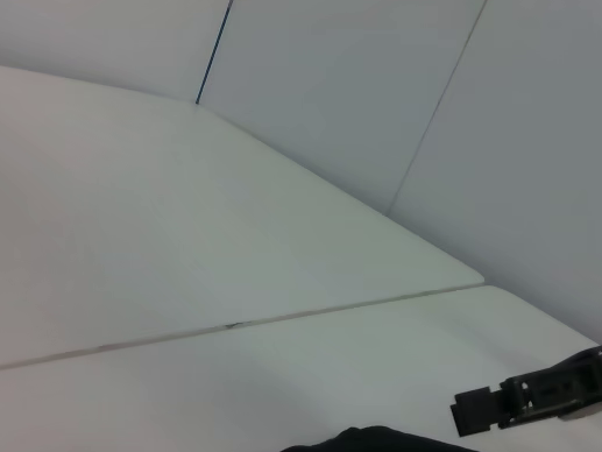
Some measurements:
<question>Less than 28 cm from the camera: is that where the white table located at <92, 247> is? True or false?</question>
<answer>False.</answer>
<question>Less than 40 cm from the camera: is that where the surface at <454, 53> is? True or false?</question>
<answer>False.</answer>
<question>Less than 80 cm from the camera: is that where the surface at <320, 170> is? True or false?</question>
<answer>False.</answer>
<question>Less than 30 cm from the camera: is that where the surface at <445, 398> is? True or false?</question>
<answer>False.</answer>
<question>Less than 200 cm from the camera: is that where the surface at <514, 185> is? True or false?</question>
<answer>True.</answer>
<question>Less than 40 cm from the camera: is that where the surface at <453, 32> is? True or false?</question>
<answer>False.</answer>
